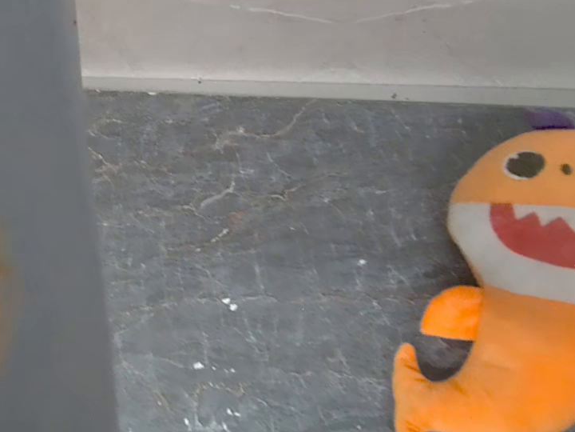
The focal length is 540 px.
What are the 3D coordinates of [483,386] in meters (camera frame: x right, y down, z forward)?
(0.111, 0.095, 0.392)

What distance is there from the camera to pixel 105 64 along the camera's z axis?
1.891 ft

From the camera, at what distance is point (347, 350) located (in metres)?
0.434

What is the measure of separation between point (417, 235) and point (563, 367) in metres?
0.132

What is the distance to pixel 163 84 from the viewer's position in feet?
1.862

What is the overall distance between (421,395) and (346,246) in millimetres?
120

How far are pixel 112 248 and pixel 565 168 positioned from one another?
1.094ft

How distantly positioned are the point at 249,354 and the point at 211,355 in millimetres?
29

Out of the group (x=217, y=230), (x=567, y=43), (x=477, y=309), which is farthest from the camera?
(x=567, y=43)

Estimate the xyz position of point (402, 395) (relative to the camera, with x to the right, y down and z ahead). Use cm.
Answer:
(6.7, 10.7, 40.2)

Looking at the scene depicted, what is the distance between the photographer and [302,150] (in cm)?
52.3

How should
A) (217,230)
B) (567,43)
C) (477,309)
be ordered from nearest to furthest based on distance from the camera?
(477,309) < (217,230) < (567,43)

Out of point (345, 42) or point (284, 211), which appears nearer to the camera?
point (284, 211)

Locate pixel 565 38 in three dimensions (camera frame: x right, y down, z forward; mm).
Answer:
(223, -145, 536)

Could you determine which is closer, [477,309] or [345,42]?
[477,309]

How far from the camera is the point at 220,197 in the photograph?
495 millimetres

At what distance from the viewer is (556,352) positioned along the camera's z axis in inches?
15.09

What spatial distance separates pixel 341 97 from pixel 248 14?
0.119m

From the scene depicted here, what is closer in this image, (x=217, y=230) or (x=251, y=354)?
(x=251, y=354)

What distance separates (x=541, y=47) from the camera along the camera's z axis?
0.545 m

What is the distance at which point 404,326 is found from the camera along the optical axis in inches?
17.56

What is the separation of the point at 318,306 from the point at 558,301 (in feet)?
0.486

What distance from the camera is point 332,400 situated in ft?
1.365
